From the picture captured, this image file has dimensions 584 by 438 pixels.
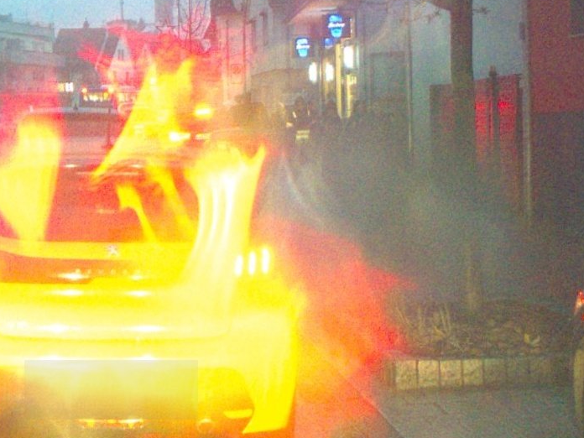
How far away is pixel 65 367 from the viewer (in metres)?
5.55

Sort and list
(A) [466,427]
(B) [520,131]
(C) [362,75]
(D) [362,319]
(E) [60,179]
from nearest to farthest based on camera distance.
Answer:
(E) [60,179], (A) [466,427], (D) [362,319], (B) [520,131], (C) [362,75]

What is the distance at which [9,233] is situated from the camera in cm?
569

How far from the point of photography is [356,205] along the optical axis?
22.1 m

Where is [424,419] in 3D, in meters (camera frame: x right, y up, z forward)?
(0.67, -0.98, 7.21)

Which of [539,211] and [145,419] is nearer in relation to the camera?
[145,419]

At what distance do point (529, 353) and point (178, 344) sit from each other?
10.4 ft

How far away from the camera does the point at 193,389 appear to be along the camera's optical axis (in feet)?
18.4

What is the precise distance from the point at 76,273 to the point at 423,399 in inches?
108

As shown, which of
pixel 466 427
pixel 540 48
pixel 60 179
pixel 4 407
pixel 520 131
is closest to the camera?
pixel 4 407

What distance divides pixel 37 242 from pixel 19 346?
1.39 feet

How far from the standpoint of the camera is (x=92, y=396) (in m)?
5.54

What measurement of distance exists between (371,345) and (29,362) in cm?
382

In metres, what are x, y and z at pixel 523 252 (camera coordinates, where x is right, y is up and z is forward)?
(2.39, -0.32, 14.73)

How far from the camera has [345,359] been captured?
29.2 ft

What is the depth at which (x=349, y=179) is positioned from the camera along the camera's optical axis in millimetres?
25995

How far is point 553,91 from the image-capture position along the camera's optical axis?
17788 mm

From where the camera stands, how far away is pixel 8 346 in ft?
18.3

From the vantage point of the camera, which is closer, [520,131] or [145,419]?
[145,419]

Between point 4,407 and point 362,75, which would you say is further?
point 362,75

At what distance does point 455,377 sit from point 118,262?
116 inches

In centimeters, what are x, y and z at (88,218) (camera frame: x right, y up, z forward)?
(-86, 0, 574)

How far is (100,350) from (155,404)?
1.01 feet
